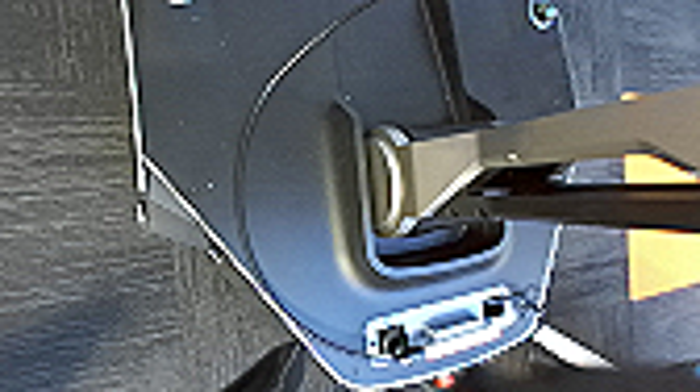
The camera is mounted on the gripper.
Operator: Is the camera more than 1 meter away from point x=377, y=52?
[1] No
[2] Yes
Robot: [1] No
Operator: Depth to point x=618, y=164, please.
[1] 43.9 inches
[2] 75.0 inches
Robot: [1] 43.9 inches
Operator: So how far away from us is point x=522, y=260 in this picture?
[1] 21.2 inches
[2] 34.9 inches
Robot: [1] 21.2 inches
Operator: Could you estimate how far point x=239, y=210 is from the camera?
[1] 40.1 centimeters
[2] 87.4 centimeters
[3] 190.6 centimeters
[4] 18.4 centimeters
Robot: [1] 40.1 centimeters
